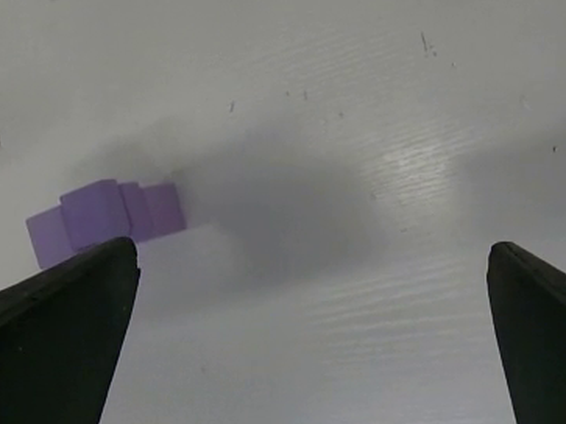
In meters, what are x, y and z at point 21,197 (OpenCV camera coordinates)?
(-0.181, -0.011, 0.439)

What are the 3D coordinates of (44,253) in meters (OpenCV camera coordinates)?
(-0.130, 0.022, 0.348)

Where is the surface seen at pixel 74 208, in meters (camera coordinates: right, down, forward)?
(-0.111, -0.003, 0.337)

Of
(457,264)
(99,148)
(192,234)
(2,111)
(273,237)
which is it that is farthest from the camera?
(2,111)

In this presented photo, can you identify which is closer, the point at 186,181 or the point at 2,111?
the point at 186,181

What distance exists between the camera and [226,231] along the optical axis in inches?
14.38

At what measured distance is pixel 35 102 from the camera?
422 mm

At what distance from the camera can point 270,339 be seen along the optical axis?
36.1 centimetres

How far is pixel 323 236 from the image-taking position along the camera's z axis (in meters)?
0.337

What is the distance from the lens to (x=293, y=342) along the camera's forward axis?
35.4cm

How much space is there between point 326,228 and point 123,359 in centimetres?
17.3

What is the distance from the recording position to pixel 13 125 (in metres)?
0.434

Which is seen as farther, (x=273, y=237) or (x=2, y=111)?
(x=2, y=111)

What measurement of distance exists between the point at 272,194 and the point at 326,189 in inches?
1.33

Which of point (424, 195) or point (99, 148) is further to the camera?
point (99, 148)

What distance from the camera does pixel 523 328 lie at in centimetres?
12.0

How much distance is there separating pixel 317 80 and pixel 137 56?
0.399 ft

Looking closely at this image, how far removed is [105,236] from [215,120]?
9.0 centimetres

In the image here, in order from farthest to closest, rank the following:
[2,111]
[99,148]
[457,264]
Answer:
[2,111]
[99,148]
[457,264]

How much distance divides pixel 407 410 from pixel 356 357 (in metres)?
0.038

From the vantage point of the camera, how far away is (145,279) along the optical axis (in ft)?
1.305

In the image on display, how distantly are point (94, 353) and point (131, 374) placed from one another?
300 millimetres

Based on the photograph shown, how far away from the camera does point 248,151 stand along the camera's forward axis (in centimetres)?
35.2
